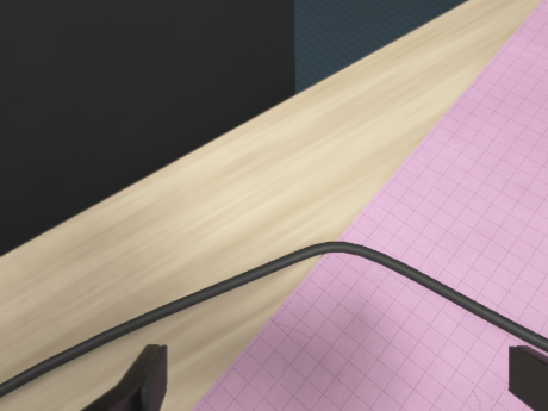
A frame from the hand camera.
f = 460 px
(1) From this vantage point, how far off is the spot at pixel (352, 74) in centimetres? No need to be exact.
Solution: Roughly 28 cm.
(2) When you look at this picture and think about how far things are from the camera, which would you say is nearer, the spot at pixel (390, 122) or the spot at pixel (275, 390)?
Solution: Looks like the spot at pixel (275, 390).
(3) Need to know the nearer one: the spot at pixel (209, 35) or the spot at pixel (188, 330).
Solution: Should be the spot at pixel (188, 330).
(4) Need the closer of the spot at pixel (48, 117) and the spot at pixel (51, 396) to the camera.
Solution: The spot at pixel (51, 396), it seems.
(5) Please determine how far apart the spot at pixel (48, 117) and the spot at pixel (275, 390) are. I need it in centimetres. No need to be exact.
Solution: Estimated: 52 cm.
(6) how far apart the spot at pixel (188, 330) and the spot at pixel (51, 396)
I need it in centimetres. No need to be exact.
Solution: Estimated: 7 cm.
